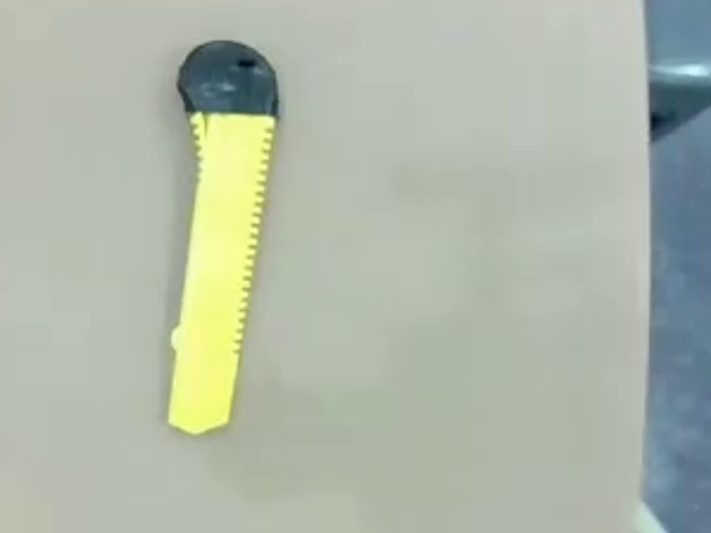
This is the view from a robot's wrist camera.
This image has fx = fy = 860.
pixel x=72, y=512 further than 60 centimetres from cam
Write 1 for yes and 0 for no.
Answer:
0
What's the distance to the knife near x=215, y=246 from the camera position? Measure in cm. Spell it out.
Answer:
thirty-one centimetres
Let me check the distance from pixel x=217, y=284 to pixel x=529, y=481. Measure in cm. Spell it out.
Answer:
fifteen centimetres
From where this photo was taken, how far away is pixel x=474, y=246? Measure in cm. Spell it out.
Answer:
thirty-four centimetres
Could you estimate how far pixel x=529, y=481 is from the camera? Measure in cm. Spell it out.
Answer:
thirty-four centimetres
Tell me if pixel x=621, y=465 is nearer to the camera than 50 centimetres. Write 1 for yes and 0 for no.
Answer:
1
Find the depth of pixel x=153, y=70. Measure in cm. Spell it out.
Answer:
thirty-two centimetres
